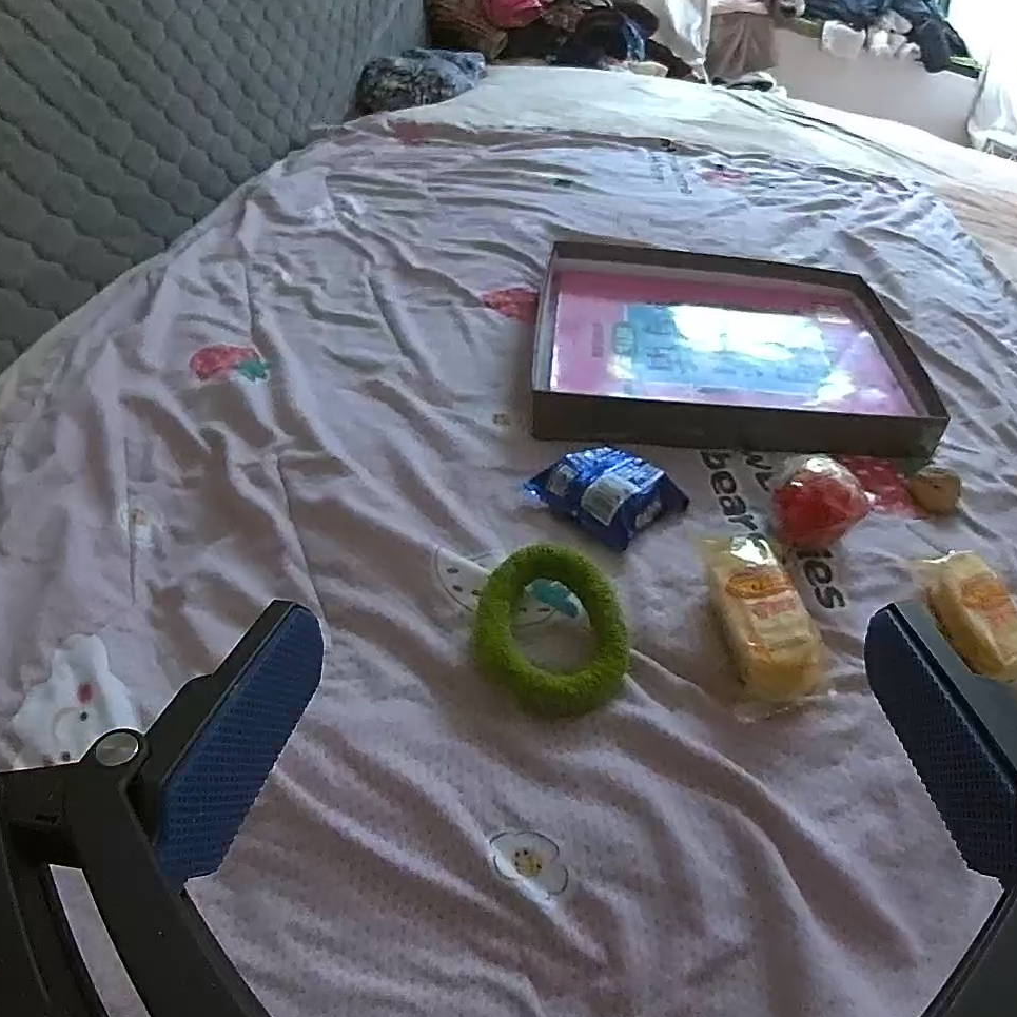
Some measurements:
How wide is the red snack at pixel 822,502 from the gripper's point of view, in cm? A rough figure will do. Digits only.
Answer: 5
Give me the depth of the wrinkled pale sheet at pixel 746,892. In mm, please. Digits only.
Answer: 198
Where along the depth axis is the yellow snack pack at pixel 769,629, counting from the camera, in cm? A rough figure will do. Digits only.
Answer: 28
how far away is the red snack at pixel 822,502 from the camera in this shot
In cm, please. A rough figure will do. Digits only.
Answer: 34
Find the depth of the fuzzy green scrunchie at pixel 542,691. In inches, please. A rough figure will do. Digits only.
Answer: 10
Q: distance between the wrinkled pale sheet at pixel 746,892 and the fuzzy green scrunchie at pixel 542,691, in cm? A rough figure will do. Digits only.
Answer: 12
